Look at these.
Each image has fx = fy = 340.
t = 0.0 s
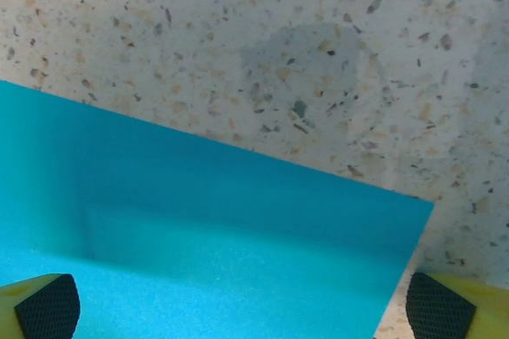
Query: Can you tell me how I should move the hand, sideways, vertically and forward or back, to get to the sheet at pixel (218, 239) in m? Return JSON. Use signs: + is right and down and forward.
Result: {"right_m": -0.007, "down_m": -0.010, "forward_m": 0.010}
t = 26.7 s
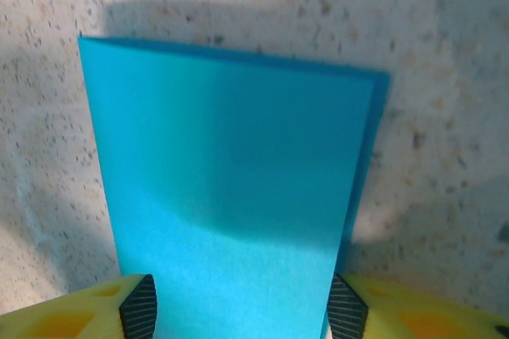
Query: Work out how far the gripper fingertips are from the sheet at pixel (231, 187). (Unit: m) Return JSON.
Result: {"value_m": 0.029}
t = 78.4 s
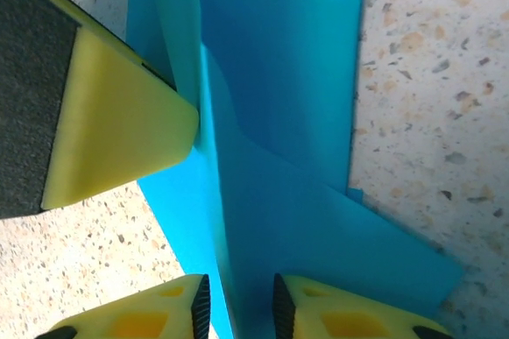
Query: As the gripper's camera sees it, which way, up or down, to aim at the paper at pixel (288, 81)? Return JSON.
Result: {"value": "up"}
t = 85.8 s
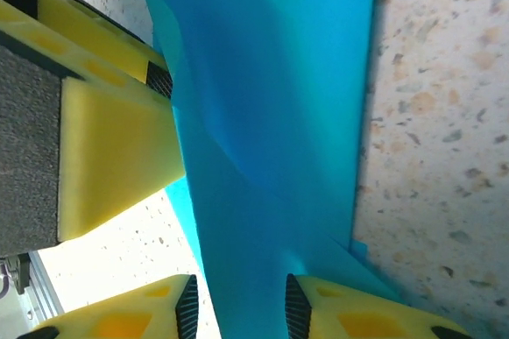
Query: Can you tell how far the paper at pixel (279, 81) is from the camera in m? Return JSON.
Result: {"value_m": 0.095}
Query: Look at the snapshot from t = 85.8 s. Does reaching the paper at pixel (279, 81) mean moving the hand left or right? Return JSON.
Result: {"value": "right"}
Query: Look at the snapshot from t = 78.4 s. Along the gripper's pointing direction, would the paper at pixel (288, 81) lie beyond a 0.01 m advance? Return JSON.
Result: {"value": true}
